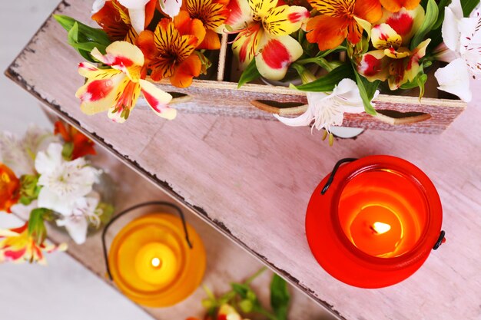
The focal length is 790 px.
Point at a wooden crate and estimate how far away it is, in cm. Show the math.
Location: (296, 101)
Edges: (140, 99), (458, 115)
Span in pixels = sqrt((458 - 140)^2 + (115 - 99)^2) = 318 px
Actual span ≈ 21.7 cm
Depth = focal length * actual span / span in pixels = 790 * 21.7 / 318 = 53.9 cm
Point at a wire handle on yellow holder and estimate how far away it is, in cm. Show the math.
Location: (134, 209)
Edges: (102, 243), (180, 209)
Span in pixels = sqrt((180 - 102)^2 + (243 - 209)^2) = 85 px
Actual span ≈ 7.6 cm
Depth = focal length * actual span / span in pixels = 790 * 7.6 / 85 = 70.6 cm
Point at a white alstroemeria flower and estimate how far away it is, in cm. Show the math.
Location: (329, 107)
Edges: (284, 123), (376, 91)
Span in pixels = sqrt((376 - 284)^2 + (123 - 91)^2) = 97 px
Actual span ≈ 6.1 cm
Depth = focal length * actual span / span in pixels = 790 * 6.1 / 97 = 49.7 cm
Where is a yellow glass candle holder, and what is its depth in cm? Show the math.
Location: (156, 258)
Edges: (103, 234), (201, 278)
Span in pixels = sqrt((201 - 103)^2 + (278 - 234)^2) = 107 px
Actual span ≈ 9.4 cm
Depth = focal length * actual span / span in pixels = 790 * 9.4 / 107 = 69.4 cm
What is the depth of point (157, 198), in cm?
72.0
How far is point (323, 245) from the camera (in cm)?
53.0
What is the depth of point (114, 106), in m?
0.482
